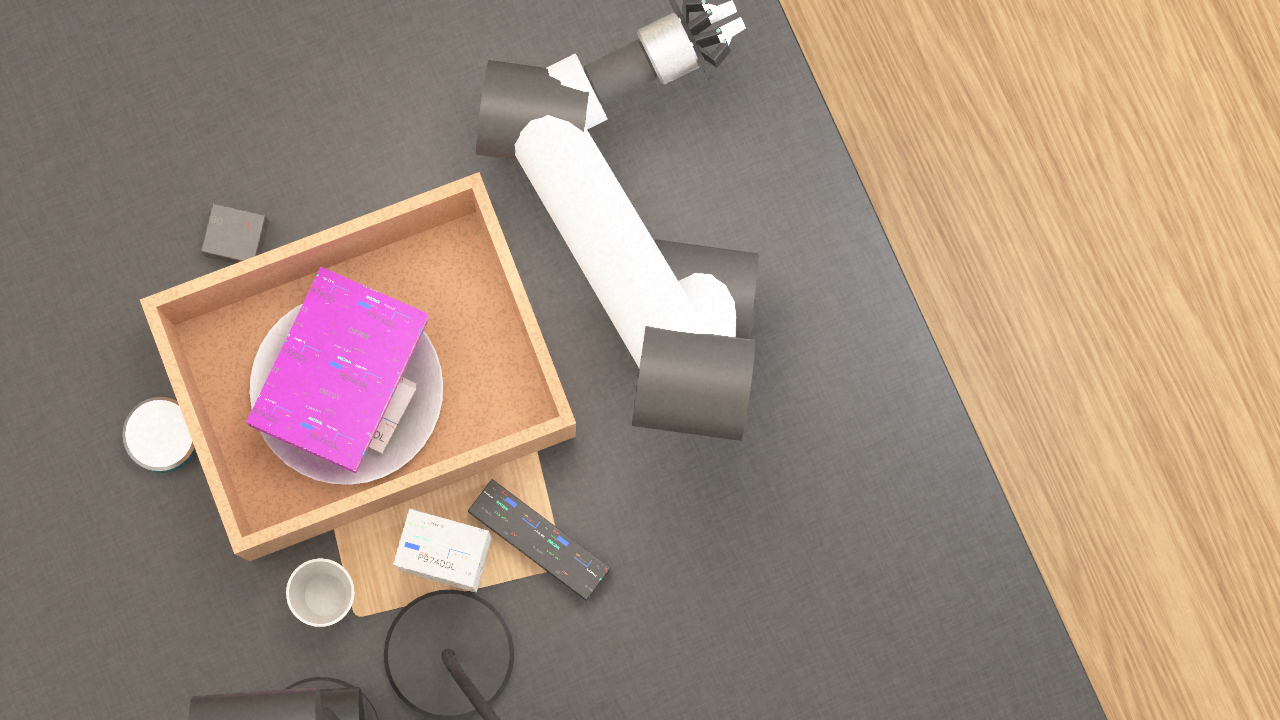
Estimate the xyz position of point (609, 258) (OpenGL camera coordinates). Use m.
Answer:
(-0.032, 0.107, -3.281)

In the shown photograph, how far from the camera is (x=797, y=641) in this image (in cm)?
358.2

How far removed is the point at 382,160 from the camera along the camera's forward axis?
3632 mm

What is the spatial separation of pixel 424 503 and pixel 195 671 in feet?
1.061

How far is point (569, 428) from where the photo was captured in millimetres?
3465

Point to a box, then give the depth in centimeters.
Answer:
(234, 234), 357.3 centimeters

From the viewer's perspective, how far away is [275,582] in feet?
11.727

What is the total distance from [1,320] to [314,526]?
1.528 feet

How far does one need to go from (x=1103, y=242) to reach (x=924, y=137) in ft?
0.996

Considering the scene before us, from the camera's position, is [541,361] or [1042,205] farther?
[1042,205]

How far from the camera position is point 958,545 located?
11.808 ft

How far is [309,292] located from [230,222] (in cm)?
14.7

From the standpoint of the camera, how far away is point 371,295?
11.491 feet

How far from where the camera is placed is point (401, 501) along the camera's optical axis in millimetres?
3564

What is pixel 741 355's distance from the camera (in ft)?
10.487

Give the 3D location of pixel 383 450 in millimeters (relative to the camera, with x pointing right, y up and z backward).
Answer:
(-293, -103, -3560)

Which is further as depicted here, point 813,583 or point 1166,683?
point 1166,683
